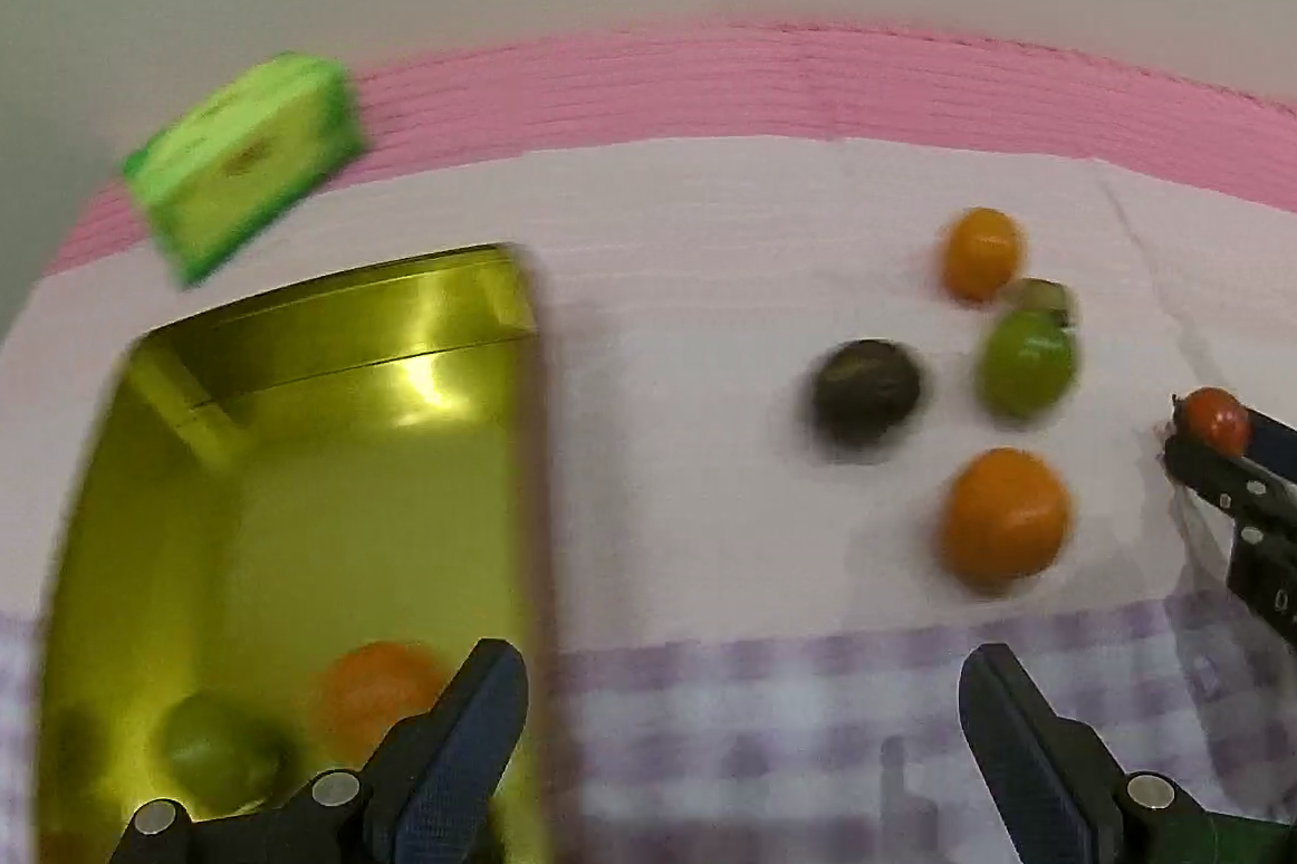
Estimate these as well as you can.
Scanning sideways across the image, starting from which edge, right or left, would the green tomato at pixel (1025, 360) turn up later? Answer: left
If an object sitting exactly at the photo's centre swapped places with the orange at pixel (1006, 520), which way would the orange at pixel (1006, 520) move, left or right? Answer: left
